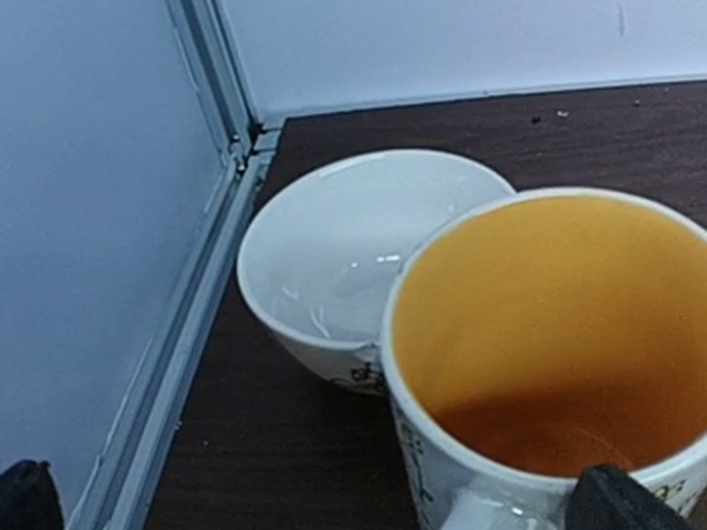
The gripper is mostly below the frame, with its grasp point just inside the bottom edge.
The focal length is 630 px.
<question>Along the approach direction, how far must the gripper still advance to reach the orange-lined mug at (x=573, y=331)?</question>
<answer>Estimated 7.8 cm.</answer>
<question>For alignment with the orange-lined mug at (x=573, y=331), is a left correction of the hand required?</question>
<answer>no</answer>
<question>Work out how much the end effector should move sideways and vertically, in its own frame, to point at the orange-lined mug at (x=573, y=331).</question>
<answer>You'd move 7.7 cm right and 2.6 cm down.</answer>
